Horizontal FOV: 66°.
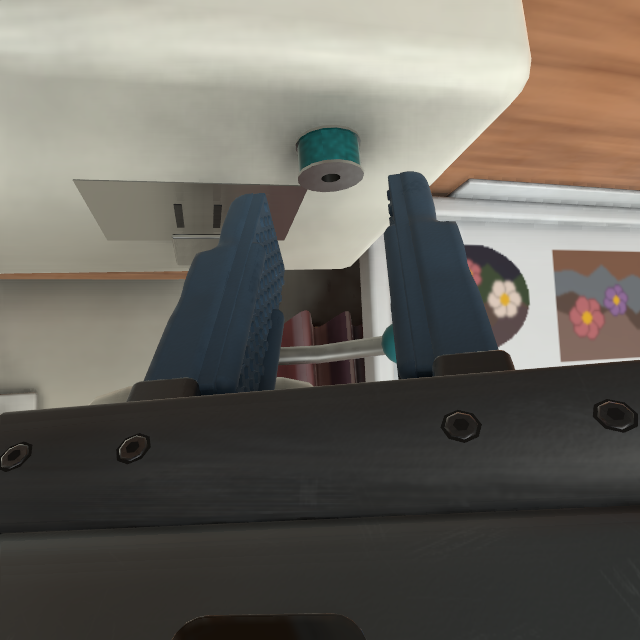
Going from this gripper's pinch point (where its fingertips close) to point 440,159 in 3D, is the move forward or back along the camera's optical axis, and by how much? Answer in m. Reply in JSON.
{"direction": "forward", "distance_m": 0.020}

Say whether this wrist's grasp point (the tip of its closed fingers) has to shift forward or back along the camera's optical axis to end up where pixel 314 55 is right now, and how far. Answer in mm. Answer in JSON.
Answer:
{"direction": "back", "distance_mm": 29}

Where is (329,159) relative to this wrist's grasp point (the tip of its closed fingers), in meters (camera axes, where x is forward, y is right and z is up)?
(-0.008, -0.001, 0.017)

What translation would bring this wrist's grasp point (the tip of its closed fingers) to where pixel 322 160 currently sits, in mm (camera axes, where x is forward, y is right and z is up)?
(-8, -3, 17)

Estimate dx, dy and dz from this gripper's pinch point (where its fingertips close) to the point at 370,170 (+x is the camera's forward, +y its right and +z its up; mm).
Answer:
(24, 14, 24)

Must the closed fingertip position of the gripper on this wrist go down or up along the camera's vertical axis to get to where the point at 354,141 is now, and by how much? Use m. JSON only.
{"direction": "up", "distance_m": 0.025}

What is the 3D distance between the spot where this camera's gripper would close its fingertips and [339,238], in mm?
95

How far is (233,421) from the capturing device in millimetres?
68

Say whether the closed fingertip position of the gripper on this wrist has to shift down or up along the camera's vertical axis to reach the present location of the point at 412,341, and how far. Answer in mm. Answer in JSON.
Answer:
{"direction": "down", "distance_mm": 33}

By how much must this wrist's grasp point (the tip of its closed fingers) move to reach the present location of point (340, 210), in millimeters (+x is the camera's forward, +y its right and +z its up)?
(58, 5, 17)

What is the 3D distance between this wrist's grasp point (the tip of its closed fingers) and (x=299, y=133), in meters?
0.029

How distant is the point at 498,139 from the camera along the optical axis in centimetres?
28.1

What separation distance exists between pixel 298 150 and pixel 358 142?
0.019 metres

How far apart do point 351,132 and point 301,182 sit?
2.1cm

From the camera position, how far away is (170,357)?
9.4 cm

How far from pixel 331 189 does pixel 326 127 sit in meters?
0.021

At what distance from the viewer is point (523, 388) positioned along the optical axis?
2.51 inches

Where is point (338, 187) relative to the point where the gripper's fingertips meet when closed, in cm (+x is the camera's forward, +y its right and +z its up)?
(0.8, 0.2, 1.4)

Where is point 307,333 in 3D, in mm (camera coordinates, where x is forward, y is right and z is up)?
(449, -11, -12)

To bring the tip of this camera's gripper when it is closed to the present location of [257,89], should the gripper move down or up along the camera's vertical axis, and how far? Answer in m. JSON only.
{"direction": "up", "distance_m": 0.030}
